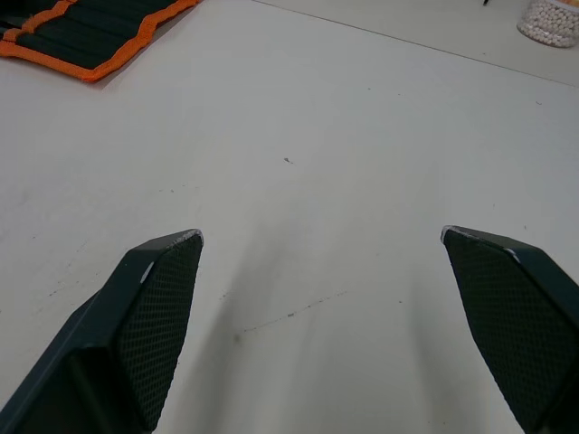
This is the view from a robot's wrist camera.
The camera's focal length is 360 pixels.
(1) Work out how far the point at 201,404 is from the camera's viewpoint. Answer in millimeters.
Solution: It's roughly 112mm from the lens.
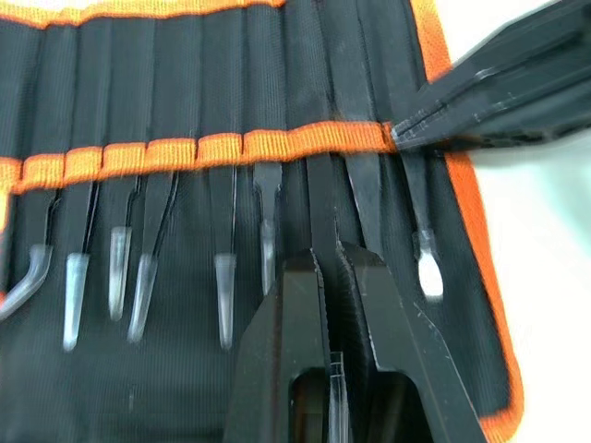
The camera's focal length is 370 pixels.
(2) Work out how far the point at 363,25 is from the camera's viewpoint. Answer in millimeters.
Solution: It's roughly 128mm from the lens.
